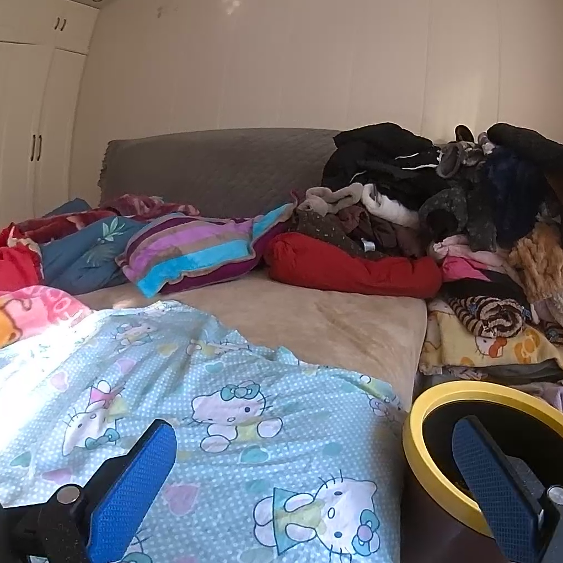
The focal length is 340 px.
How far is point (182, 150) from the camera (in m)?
1.67
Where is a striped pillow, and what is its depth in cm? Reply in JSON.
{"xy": [195, 252], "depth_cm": 80.3}
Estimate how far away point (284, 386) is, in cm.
42.9
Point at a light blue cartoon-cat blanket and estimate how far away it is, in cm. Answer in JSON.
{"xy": [223, 401], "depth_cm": 40.1}
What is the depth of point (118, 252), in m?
0.85
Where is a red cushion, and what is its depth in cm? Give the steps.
Location: (355, 268)
Opposite edges: (264, 253), (441, 285)
Apparent size = sqrt((441 - 264)^2 + (285 - 253)^2) = 180 px
Real size: about 53.8 cm
Depth = focal length * real size / apparent size = 340 * 53.8 / 180 = 101.6 cm
